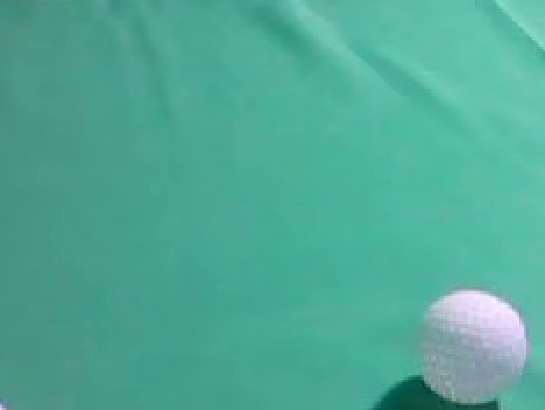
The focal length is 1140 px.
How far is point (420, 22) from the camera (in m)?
0.708
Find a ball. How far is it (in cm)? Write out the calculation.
Location: (471, 348)
Edges: (420, 347), (527, 347)
Apparent size = 527 - 420 = 107 px
True size ≈ 3.8 cm
Depth = focal length · true size / apparent size = 1140 · 3.8 / 107 = 40.5 cm
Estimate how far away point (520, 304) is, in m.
0.466
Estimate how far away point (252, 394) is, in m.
0.410
